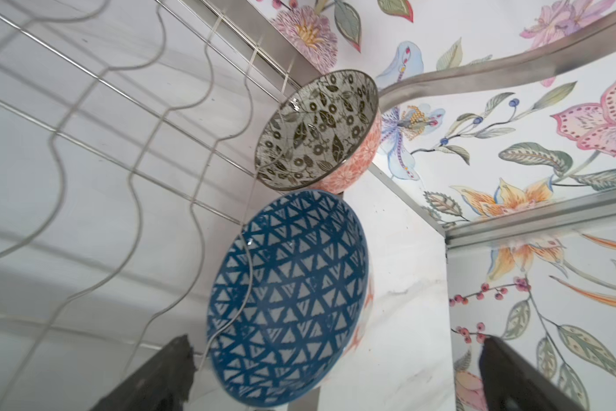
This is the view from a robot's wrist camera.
1. Keeping the gripper still, would the black-leaf bowl near (317, 126) need to go left to be in line with it?
no
2. Is the blue-white triangle bowl near (288, 296) at a distance of more than 0.28 m from the gripper's fingertips, in a straight line?
no
3. To put the black-leaf bowl near (317, 126) at the blue-white triangle bowl near (288, 296), which way in the frame must it move? Answer with up or down.
down
